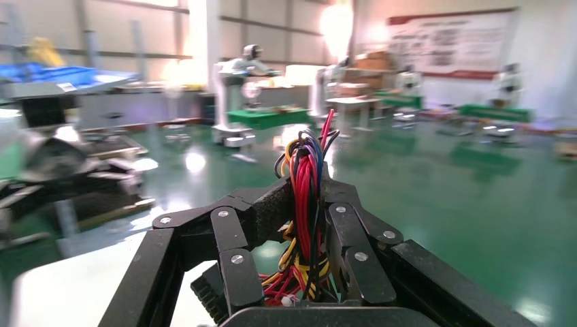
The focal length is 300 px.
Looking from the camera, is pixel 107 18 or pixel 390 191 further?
pixel 107 18

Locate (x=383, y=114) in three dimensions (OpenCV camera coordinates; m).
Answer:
(2.178, -1.223, 6.978)

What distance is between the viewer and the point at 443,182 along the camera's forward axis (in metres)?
3.532

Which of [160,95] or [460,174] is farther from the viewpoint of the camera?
[160,95]

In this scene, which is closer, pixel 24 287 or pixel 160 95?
pixel 24 287

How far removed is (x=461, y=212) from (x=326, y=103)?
3.542 meters

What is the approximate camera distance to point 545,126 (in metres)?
5.342

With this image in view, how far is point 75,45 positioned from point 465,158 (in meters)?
5.888

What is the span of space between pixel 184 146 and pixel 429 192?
135.63 inches

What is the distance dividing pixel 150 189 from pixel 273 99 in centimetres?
378.3

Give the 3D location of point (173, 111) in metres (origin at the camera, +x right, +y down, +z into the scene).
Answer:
(-2.066, -0.973, 5.201)

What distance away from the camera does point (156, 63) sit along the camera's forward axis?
4926mm

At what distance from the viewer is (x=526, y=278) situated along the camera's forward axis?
6.676 ft

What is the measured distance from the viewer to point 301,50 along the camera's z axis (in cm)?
636.4

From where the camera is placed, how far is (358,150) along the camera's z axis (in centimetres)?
468.3

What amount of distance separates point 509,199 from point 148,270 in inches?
152.75

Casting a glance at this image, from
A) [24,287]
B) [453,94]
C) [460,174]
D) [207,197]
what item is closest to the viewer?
[24,287]

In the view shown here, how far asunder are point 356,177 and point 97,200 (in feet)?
9.076

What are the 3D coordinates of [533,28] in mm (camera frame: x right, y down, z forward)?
(4192, -2377, 5077)

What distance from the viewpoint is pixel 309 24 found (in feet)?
20.633

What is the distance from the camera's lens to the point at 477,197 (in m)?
3.180

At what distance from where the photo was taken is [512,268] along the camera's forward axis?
2143mm

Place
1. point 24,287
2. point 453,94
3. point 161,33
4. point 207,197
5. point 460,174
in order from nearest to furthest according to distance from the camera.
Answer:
point 24,287 < point 207,197 < point 460,174 < point 161,33 < point 453,94
